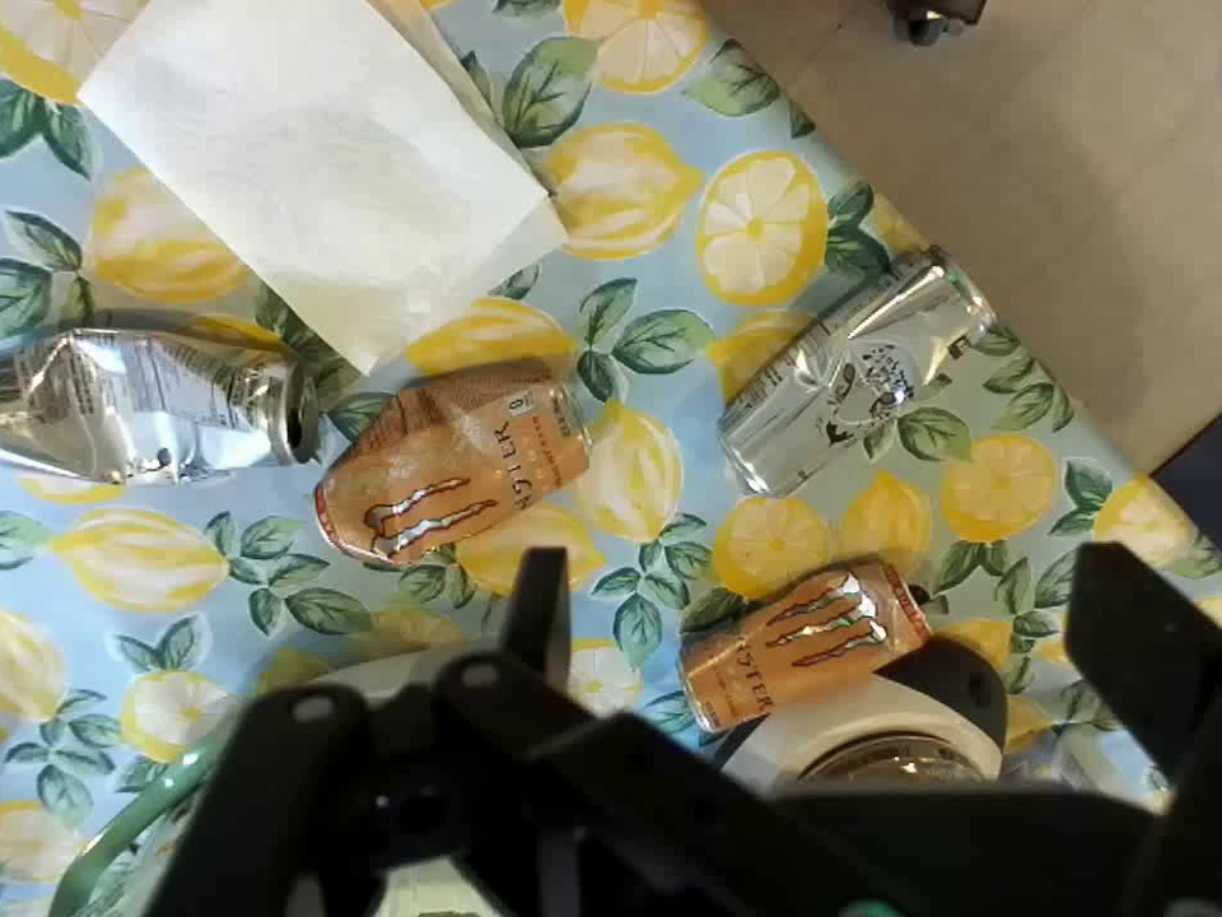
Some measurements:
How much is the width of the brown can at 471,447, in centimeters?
Around 8.8cm across.
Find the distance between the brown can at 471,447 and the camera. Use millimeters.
484mm, roughly.
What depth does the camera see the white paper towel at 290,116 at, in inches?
The depth is 17.4in.
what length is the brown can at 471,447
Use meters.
About 0.147m.
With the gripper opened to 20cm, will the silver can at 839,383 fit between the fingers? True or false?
True.
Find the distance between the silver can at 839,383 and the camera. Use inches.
Looks like 19.4in.
